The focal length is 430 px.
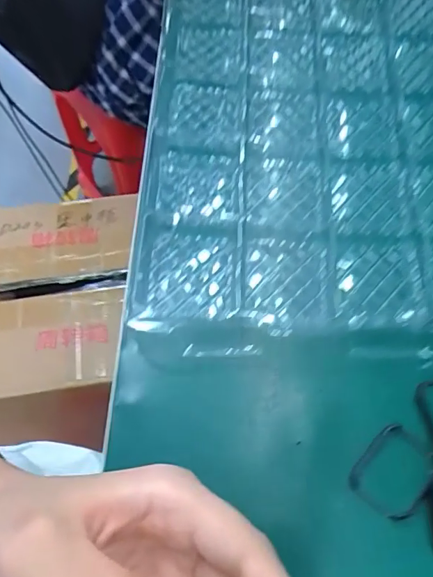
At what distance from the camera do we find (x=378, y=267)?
0.273m

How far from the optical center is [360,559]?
0.194m

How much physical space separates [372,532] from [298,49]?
0.369 metres

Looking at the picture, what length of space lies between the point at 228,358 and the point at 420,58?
1.007 ft

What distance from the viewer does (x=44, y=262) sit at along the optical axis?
0.700 m

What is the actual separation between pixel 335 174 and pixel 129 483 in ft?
0.831

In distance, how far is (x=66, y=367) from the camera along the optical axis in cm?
61.6

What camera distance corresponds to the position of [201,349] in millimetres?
245

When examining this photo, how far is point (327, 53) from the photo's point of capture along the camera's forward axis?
385 mm

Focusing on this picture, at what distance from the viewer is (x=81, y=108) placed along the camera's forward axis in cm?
102.0

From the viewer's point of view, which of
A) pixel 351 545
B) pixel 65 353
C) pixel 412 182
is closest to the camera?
pixel 351 545

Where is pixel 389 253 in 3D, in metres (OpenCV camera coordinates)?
(0.114, -0.020, 0.278)

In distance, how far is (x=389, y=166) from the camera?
318 millimetres

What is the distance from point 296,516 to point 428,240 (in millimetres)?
196

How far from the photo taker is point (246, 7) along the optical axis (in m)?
0.409

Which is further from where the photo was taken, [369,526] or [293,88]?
[293,88]

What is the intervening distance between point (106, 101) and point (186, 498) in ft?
2.593

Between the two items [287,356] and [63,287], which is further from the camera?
[63,287]

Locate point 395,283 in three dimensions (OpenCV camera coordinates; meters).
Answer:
(0.115, -0.001, 0.266)

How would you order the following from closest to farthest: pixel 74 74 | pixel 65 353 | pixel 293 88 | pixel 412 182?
pixel 412 182 < pixel 293 88 < pixel 65 353 < pixel 74 74

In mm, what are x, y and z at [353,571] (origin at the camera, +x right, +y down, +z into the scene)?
(71, 147, 193)

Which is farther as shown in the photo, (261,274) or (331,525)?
(261,274)

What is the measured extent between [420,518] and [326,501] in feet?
0.161
